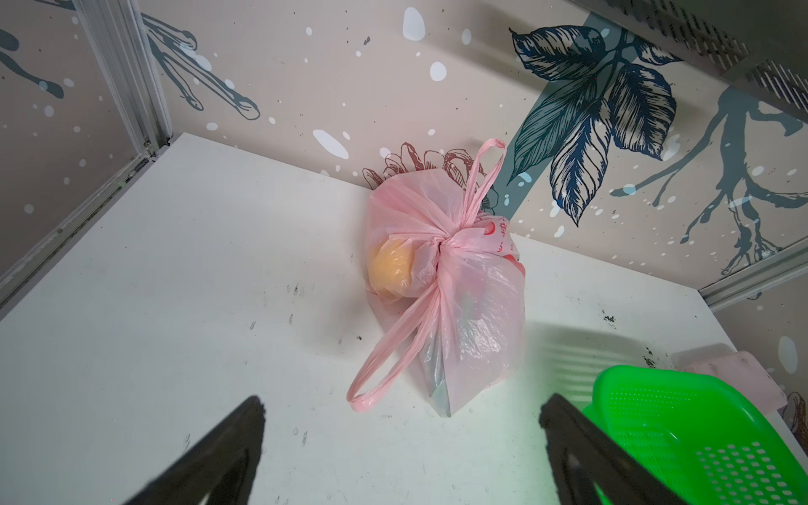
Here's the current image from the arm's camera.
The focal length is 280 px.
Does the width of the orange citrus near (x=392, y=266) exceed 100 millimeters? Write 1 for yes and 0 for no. 0
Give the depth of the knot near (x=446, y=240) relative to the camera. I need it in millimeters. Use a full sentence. The knot near (x=446, y=240) has a depth from the camera of 344 millimeters.
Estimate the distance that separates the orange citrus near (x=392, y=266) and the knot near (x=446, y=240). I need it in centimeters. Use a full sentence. Between the orange citrus near (x=392, y=266) and the knot near (x=446, y=240), the distance is 7.4 centimeters.
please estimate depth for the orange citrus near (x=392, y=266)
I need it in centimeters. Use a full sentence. From where the picture was taken, the orange citrus near (x=392, y=266) is about 35.6 centimeters away.
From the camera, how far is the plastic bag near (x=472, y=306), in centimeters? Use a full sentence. The camera sees the plastic bag near (x=472, y=306) at a depth of 29.9 centimeters.
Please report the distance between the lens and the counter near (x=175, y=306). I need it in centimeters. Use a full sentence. The estimated depth of the counter near (x=175, y=306) from the camera is 30.8 centimeters.
